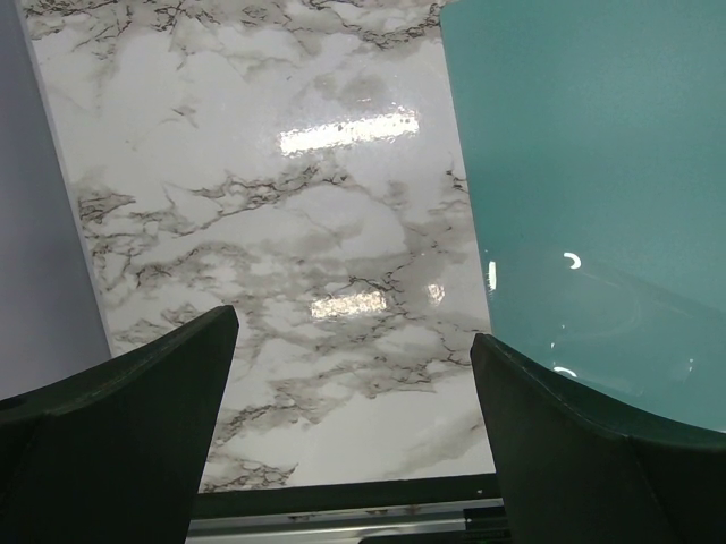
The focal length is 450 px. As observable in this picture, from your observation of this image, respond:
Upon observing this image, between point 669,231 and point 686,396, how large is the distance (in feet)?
0.391

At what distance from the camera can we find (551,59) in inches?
10.16

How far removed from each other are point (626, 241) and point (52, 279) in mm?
383

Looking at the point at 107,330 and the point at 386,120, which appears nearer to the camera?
the point at 386,120

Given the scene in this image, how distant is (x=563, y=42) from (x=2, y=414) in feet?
0.981

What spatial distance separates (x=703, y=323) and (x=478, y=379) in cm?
24.4

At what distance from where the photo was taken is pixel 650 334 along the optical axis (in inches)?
11.66

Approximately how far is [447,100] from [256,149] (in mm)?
122

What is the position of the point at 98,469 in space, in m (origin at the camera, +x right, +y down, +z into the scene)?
(-0.046, 0.033, 0.075)

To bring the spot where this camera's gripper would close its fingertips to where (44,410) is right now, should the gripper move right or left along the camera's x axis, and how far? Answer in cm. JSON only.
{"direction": "left", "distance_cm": 4.8}

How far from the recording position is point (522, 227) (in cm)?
28.3

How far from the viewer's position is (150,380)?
0.313ft

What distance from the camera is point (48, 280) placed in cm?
29.8

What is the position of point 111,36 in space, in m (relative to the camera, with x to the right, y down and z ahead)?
(-0.155, -0.147, 0.268)

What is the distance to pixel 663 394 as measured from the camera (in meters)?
0.307

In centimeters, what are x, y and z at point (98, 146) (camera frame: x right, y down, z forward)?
(-17.4, -8.5, 28.5)

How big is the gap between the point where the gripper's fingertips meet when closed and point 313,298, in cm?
15.6

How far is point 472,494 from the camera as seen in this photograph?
34.6cm

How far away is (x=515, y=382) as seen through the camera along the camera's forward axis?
4.10 inches

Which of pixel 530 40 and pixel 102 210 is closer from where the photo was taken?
pixel 530 40

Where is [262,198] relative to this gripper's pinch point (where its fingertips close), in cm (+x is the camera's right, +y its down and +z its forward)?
(-6.1, -7.0, 13.8)

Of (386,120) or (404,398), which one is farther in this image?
(404,398)

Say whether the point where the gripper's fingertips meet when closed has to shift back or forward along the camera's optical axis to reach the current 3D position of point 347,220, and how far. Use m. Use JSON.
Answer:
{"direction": "forward", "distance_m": 0.139}

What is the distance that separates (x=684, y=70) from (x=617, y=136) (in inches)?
1.94

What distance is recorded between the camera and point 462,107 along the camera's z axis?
267 millimetres
